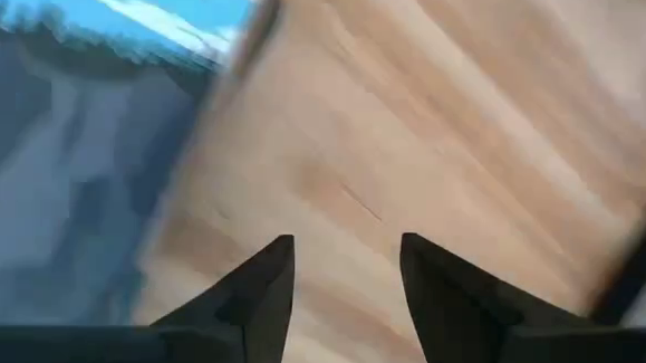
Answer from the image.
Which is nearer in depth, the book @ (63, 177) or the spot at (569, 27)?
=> Pretty sure it's the book @ (63, 177).
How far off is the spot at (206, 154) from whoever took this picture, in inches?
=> Maybe 5.0in.
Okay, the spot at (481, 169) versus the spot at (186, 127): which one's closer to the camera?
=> I'd say the spot at (186, 127).
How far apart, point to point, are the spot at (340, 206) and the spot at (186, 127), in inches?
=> Roughly 2.5in in a straight line.
